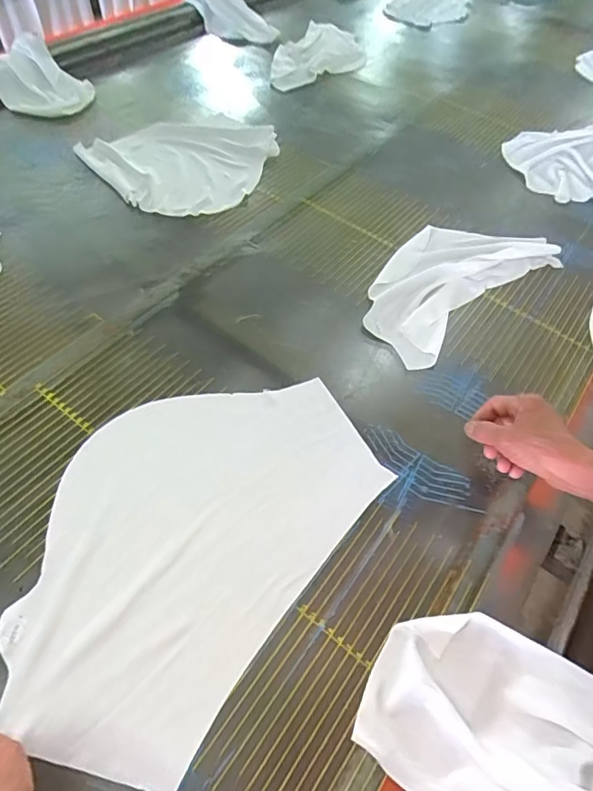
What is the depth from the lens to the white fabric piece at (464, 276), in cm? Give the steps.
Edge pixels: (405, 368), (560, 247)
Physical span across the line of sight: about 28.2 cm
Span in pixels = sqrt((560 - 405)^2 + (368 - 247)^2) = 197 px
Focal length: about 480 px
Distance from the camera = focal length * physical span / span in pixels = 480 * 28.2 / 197 = 68.7 cm
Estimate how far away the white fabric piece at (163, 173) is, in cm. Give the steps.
Edge pixels: (79, 158), (276, 136)
Physical span across the line of sight: about 33.3 cm
Span in pixels = sqrt((276 - 79)^2 + (158 - 136)^2) = 198 px
Distance from the camera = focal length * physical span / span in pixels = 480 * 33.3 / 198 = 80.7 cm
